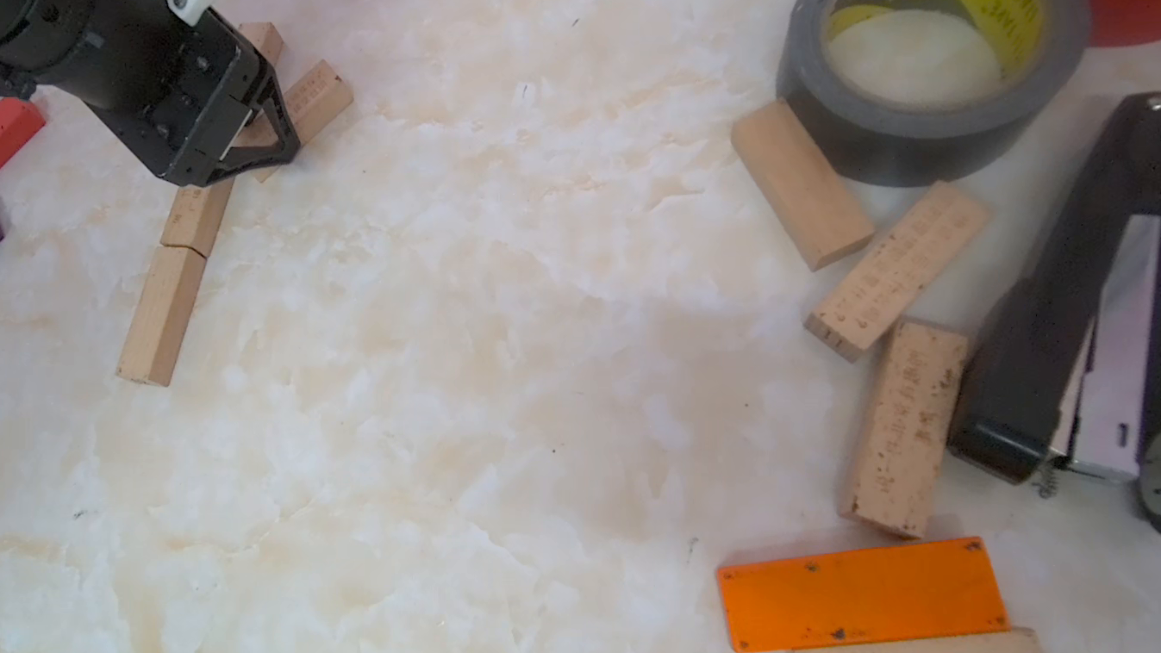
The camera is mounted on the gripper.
Q1. The orange block at column 895, row 593 or the plain block at column 814, row 205: which one is farther away from the camera?
A1. the plain block

Q2. Looking at this picture, how long is the plain block at column 814, row 205?
A2. 77 mm

Q3. Distance of the orange block at column 895, row 593 relative to the plain block at column 814, row 205?
A3. 149 mm

